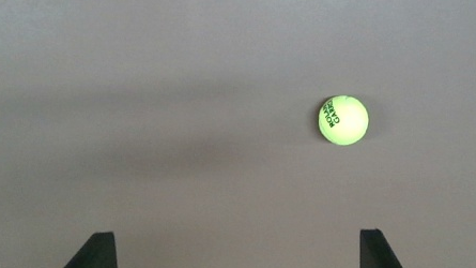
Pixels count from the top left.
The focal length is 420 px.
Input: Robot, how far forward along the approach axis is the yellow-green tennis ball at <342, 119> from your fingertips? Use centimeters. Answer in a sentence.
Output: The forward offset of the yellow-green tennis ball at <342, 119> from the gripper's fingertips along the tool axis is 38.7 centimeters.
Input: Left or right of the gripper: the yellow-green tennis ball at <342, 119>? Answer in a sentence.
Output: Measured against the claw, the yellow-green tennis ball at <342, 119> lies right.
